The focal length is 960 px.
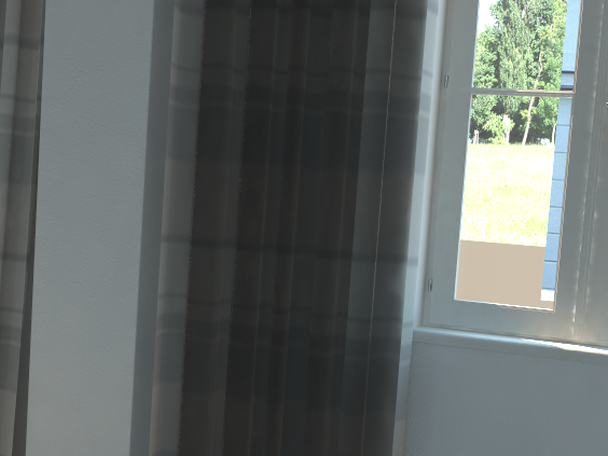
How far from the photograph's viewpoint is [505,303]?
266cm

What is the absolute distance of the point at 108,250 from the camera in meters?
2.92

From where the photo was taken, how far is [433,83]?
268 centimetres

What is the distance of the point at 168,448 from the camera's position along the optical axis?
9.63 feet

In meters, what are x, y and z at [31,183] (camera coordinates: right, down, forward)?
(-0.83, -0.13, 3.04)

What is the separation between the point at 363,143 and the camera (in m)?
2.59

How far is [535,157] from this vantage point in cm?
263

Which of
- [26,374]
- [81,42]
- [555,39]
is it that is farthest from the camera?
[26,374]

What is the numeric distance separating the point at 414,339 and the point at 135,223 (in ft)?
2.93

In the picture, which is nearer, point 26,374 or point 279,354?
point 279,354

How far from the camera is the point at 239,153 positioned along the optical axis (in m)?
2.85

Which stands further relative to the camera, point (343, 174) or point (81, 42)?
point (81, 42)

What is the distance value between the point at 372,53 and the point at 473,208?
520mm

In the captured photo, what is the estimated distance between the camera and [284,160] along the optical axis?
2.68 meters

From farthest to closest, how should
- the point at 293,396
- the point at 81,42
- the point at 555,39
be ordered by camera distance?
the point at 81,42 > the point at 293,396 > the point at 555,39

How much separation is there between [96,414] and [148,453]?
0.66 ft

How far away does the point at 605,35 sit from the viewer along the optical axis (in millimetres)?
2540

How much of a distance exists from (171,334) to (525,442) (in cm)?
110

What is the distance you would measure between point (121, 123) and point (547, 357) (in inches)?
55.4

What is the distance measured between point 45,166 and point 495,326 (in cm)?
144

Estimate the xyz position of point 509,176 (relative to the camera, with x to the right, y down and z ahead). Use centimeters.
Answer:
(58, -15, 266)

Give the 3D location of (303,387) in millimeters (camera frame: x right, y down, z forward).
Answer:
(-2, 466, 2781)

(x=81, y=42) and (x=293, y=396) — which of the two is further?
(x=81, y=42)
